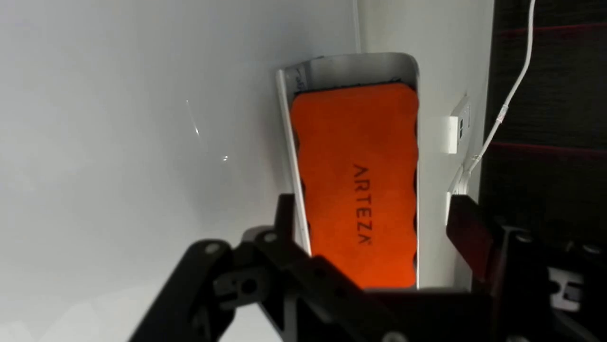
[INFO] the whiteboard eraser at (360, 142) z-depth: 6.2 in
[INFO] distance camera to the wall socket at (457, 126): 23.6 in
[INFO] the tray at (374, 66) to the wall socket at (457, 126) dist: 19.2 in
